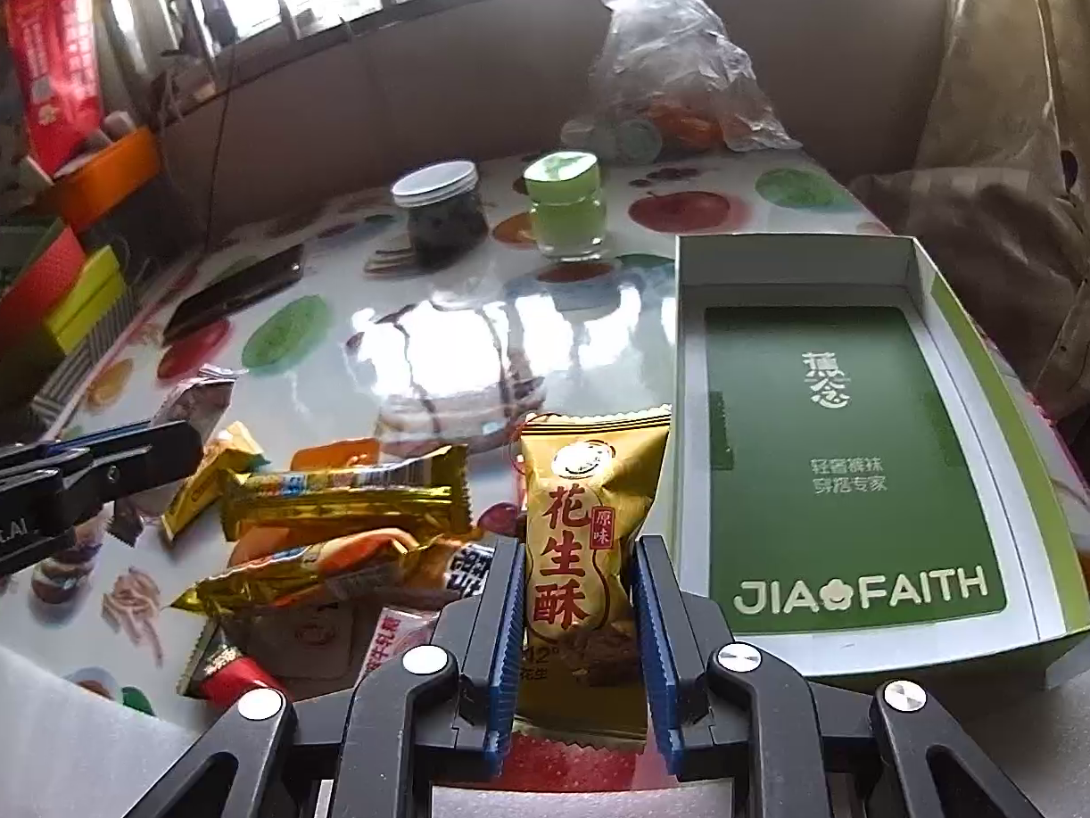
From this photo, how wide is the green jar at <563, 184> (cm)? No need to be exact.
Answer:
about 5 cm
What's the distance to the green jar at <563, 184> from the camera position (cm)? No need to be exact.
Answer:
about 34 cm
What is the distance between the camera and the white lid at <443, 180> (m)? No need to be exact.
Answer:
about 0.39 m
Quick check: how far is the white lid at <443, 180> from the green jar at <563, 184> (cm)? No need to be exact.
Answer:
about 11 cm
